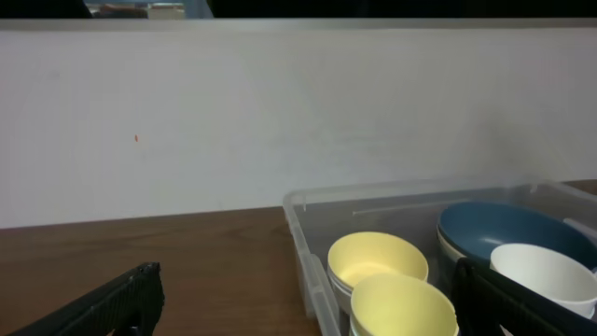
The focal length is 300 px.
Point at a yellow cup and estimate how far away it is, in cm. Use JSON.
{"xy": [367, 253], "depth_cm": 41.8}
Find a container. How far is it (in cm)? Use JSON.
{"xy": [395, 208], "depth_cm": 44.2}
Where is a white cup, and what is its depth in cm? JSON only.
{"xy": [546, 271], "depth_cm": 27.0}
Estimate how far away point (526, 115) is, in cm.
68.5
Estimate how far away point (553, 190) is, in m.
0.419
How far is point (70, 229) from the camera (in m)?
0.590
